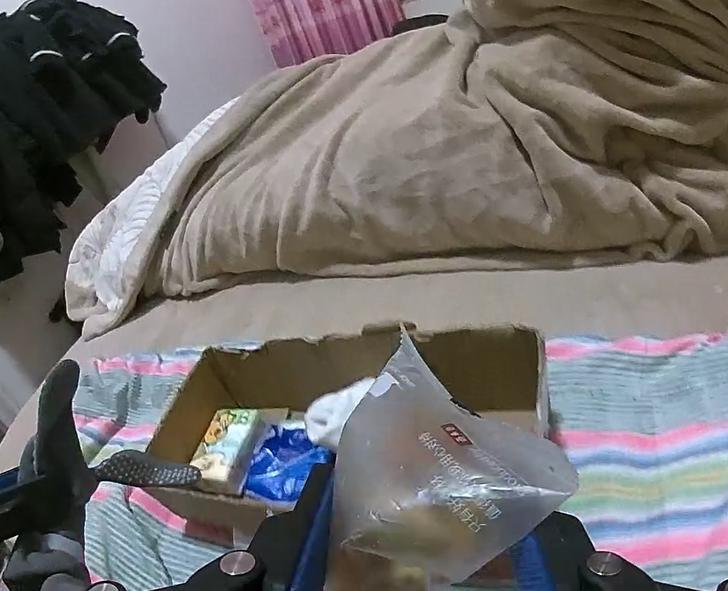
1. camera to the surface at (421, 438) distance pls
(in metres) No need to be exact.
roughly 0.10 meters
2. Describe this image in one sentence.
A gripper holds a translucent plastic bag over an open cardboard box with a few packaged items in it, on a bed with a striped cloth and a bunched-up beige blanket.
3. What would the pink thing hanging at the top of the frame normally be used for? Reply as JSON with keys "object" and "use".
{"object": "curtain", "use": "covering a window to block light and give privacy"}
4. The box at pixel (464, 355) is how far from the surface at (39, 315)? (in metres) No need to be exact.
roughly 1.93 meters
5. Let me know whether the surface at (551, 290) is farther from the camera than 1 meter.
no
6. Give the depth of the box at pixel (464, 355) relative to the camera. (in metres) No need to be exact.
roughly 0.28 meters
